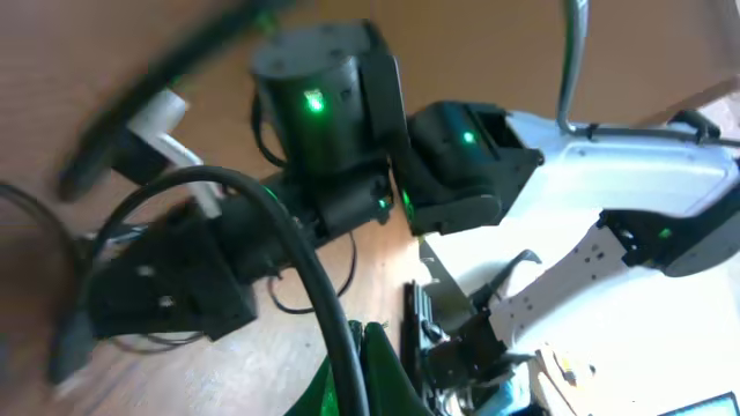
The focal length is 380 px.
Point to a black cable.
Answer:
(295, 236)

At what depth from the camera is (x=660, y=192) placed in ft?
0.893

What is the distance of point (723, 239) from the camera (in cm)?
30.0

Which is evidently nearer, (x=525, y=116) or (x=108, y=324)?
(x=108, y=324)

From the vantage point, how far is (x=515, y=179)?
0.735 ft

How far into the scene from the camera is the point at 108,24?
0.370 metres

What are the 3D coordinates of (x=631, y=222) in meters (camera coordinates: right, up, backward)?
(0.249, -0.013, -0.354)

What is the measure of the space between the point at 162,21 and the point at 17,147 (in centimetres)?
28.6

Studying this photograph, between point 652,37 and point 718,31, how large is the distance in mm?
116

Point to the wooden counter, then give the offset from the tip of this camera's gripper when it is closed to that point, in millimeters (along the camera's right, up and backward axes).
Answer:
[46, 46], offset (-258, 163, -202)

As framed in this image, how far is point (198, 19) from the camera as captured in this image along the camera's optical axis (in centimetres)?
53.5

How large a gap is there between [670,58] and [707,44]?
63 mm

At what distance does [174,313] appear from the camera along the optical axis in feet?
0.644

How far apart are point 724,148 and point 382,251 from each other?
1.685 ft

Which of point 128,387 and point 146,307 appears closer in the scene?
point 146,307

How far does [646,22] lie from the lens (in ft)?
2.451

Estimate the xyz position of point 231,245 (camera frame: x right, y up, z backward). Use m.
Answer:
(-0.073, -0.019, -0.196)

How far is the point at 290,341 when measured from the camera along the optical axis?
1.220 ft

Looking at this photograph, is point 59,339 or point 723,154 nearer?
point 59,339
